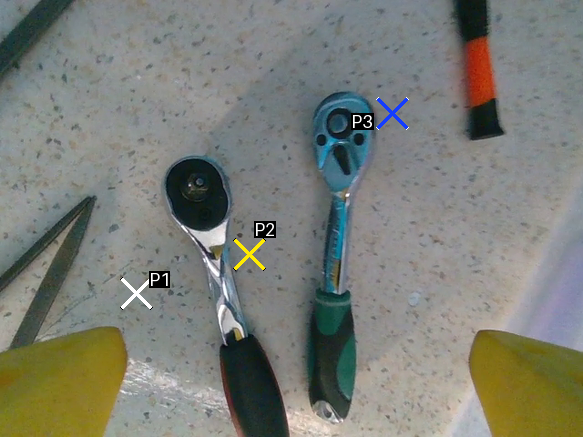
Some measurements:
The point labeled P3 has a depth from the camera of 17.4 centimeters.
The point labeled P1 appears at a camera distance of 15.5 centimeters.
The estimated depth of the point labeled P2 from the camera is 16.5 centimeters.
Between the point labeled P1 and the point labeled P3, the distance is 14.7 centimeters.
